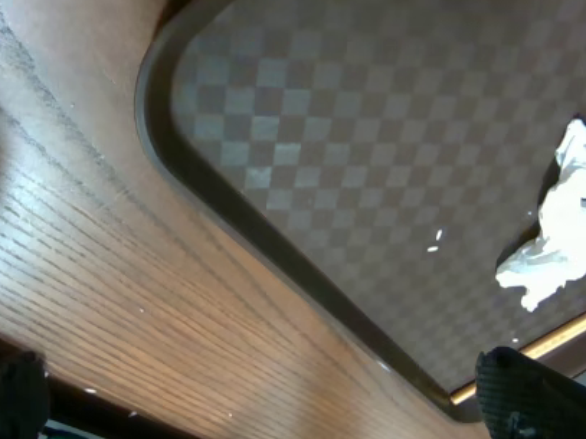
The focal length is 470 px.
Operator: How much more must the gripper move forward for its fingers to be level with the white tissue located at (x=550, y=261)?
A) 0.175 m B) 0.271 m
Robot: A
Operator: which way to nudge the arm for the white tissue, left or right
A) left B) right
Robot: B
